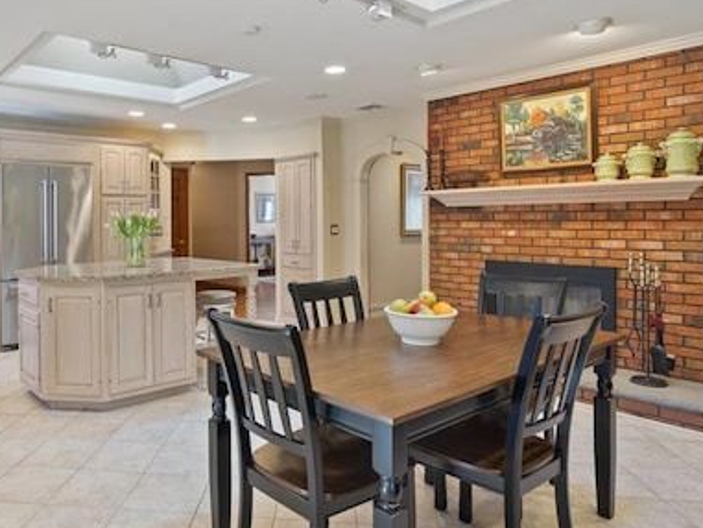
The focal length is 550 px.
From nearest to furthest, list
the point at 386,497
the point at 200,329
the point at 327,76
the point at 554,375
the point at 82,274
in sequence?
the point at 386,497
the point at 554,375
the point at 82,274
the point at 327,76
the point at 200,329

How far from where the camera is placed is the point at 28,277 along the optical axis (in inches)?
136

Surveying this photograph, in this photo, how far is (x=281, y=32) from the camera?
3.23 metres

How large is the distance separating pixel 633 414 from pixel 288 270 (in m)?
3.90

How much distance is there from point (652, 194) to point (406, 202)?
378cm

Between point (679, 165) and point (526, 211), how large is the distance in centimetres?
113

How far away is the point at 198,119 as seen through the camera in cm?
585

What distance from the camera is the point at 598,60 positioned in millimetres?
4172

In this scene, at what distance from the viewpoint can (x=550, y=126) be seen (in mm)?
4465

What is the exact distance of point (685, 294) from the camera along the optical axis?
405 cm

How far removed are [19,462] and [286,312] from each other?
4.22 metres

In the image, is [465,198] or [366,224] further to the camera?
[366,224]

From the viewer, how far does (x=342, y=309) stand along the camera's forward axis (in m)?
2.91

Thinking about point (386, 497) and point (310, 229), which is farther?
point (310, 229)

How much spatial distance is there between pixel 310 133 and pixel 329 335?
4302 millimetres

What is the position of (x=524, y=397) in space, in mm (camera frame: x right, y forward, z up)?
(515, 1866, -404)

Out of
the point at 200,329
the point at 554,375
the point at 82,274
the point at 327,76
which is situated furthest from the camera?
the point at 200,329

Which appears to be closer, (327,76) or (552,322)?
(552,322)

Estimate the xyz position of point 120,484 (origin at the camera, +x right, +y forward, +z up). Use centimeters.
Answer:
(-111, 259, -105)

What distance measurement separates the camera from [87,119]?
5.60 m

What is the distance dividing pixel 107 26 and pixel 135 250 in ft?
5.25

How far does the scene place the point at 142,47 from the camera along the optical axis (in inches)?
132

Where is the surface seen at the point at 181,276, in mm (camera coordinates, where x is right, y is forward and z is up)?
(-1204, 3772, -83)
